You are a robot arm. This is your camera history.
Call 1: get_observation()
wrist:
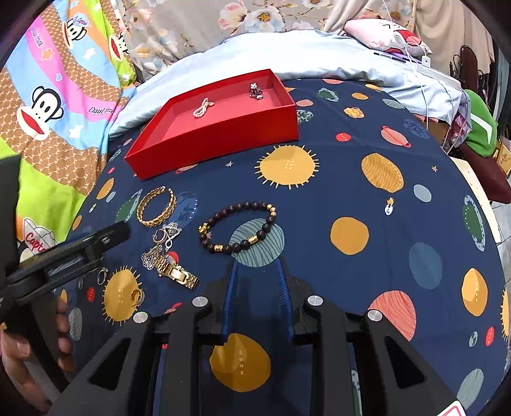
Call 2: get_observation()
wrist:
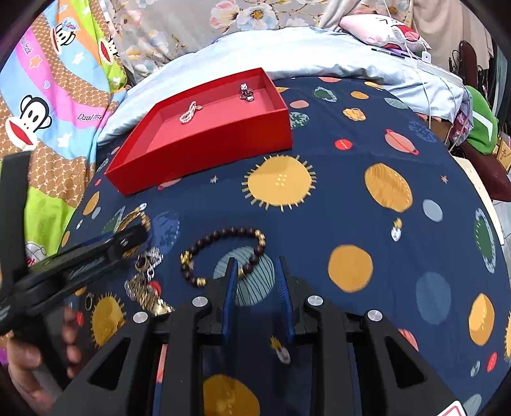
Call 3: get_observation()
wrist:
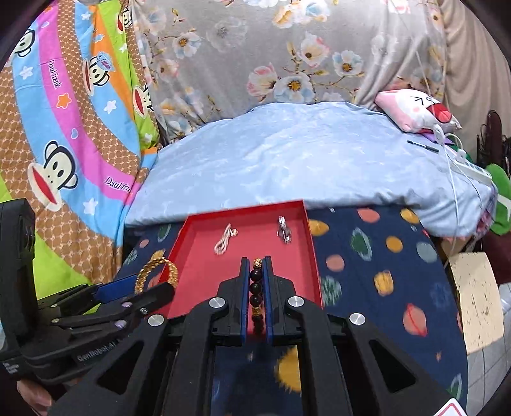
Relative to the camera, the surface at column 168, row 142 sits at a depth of 1.071 meters.
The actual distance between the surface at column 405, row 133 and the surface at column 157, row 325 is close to 0.937 meters.
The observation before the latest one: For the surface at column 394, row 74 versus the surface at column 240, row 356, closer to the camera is the surface at column 240, row 356.
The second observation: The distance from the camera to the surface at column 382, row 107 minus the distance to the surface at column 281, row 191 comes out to 0.058 meters.
